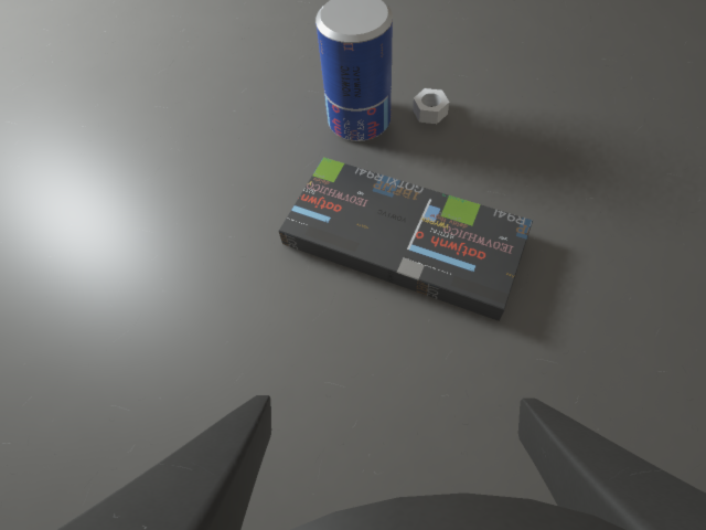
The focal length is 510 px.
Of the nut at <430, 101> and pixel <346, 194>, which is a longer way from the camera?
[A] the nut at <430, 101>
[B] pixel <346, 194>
A
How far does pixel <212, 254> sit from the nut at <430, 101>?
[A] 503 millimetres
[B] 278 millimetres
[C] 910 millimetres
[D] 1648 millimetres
B
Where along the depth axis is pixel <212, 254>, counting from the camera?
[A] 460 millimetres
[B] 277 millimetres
A
